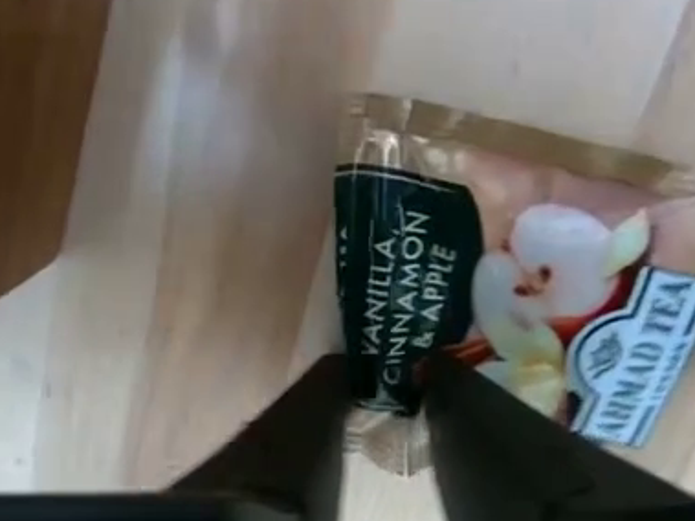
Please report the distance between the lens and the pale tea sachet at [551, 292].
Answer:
3.5 inches.
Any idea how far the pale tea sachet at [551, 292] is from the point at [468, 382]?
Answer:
0.7 inches.
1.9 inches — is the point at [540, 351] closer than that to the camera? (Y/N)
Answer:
N.
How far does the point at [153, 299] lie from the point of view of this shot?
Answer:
3.9 inches.
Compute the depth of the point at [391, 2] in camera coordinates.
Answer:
3.4 inches.
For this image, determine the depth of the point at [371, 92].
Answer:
3.5 inches.
